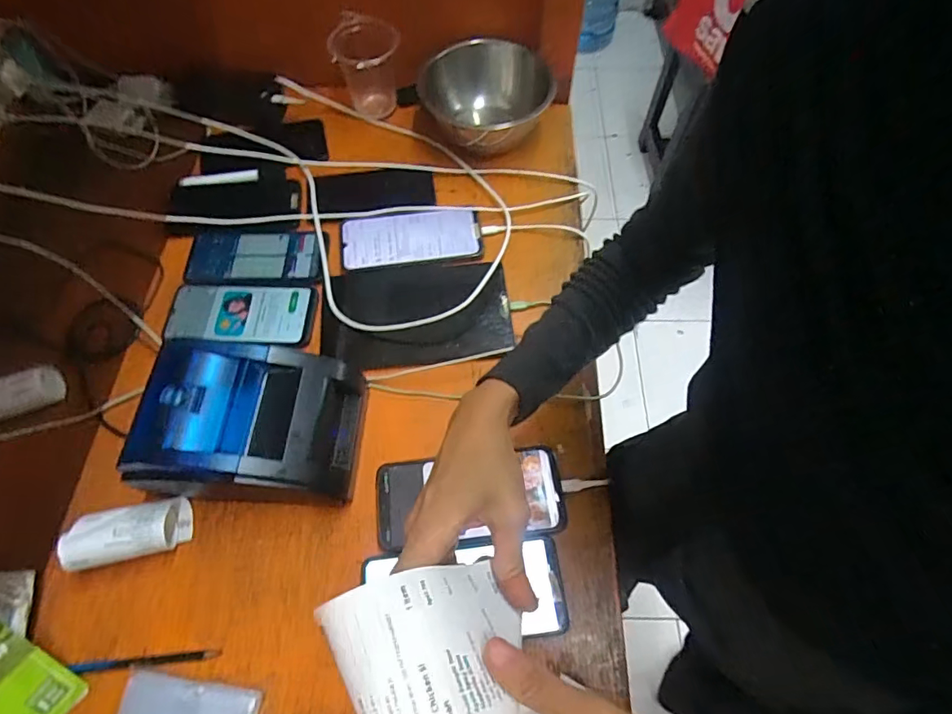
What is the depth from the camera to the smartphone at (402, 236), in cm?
60.4
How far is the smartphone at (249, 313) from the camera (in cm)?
55.7
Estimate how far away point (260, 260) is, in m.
0.588
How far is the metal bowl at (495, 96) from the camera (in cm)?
66.0
